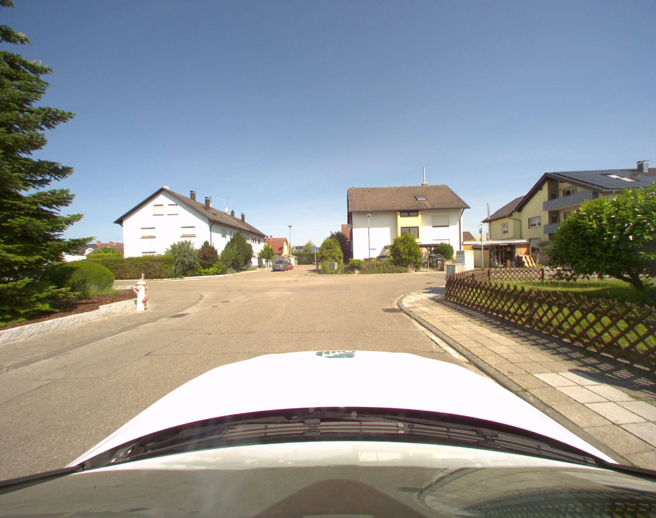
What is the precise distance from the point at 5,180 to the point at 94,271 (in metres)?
7.12

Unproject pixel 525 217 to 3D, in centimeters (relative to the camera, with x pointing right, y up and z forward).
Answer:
(2667, 547, 3403)

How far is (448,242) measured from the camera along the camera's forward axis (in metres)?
28.5

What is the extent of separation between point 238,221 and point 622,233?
151 feet

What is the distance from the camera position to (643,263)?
575 centimetres

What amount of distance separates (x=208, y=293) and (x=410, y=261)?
53.1 ft

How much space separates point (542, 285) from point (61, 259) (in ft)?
53.0

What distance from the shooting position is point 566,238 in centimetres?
611

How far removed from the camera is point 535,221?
107 ft

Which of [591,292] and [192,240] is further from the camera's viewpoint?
[192,240]

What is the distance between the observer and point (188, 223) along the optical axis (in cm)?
2872

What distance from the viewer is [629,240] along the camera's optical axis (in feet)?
16.8

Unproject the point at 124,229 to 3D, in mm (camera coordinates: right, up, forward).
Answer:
(-24423, 3232, 28762)

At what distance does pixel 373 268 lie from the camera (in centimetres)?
2177

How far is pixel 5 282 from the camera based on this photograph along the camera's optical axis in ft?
19.3

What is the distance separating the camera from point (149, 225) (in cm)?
2876

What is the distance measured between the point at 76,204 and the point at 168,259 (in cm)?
1822

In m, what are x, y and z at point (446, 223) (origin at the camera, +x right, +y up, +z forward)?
(13.25, 3.94, 28.56)

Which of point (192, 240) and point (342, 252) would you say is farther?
point (342, 252)

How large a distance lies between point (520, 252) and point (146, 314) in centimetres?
2861

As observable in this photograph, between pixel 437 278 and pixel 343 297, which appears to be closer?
pixel 343 297

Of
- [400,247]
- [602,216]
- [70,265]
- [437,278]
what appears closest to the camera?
[602,216]

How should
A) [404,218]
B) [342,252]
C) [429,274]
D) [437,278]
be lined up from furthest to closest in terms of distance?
1. [342,252]
2. [404,218]
3. [429,274]
4. [437,278]
